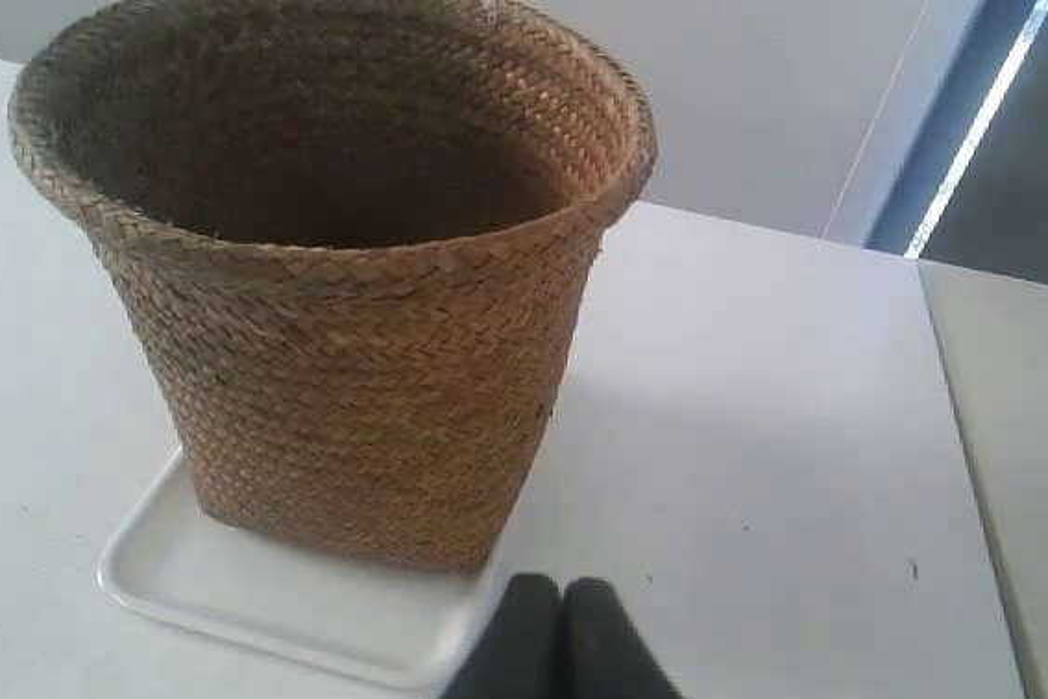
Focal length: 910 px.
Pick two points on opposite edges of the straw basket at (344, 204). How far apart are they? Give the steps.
Physical size ≈ 21.9 cm
Opposite edges: (22, 169), (575, 318)
Apparent size = sqrt((575 - 22)^2 + (318 - 169)^2) = 573 px
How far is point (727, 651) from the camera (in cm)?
49.7
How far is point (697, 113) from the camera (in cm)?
106.9
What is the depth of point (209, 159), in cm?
48.3
